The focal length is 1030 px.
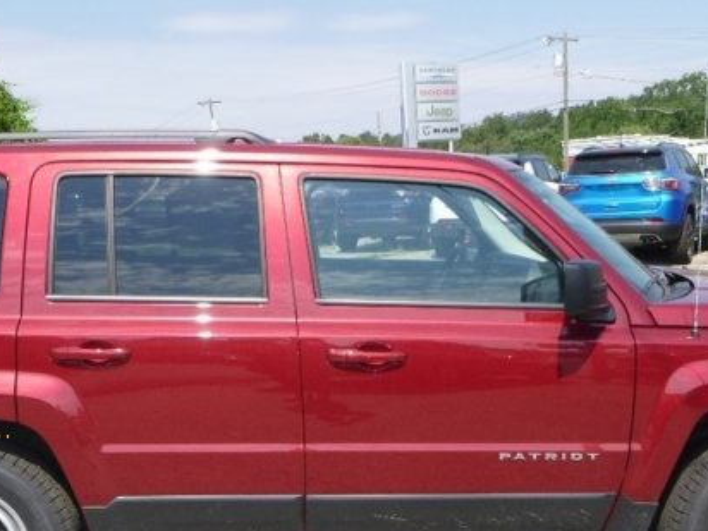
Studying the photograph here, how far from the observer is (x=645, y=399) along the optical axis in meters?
3.83

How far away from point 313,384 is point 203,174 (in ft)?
2.97

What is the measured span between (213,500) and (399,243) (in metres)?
1.20

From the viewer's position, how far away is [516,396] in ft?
12.5

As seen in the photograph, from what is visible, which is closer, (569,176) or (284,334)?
(284,334)

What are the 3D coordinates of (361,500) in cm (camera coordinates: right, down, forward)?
(3, 88, 381)

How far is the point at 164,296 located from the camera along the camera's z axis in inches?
151

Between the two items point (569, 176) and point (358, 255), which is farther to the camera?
point (569, 176)

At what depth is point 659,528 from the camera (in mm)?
3970

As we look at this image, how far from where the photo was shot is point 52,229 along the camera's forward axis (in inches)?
153

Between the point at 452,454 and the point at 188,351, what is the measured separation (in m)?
1.05

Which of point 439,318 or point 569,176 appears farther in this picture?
point 569,176

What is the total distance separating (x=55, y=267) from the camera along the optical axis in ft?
12.6

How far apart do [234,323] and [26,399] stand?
803 mm

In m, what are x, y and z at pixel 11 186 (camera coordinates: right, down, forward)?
(-1.30, -0.30, 3.91)

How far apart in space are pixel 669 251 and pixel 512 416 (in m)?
11.6

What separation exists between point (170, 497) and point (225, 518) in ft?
0.72

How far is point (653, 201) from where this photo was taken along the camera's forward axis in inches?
543

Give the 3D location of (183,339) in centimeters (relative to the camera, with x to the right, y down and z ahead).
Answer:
(-62, 27, 373)

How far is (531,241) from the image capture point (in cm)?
397

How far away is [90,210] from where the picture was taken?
3.90m
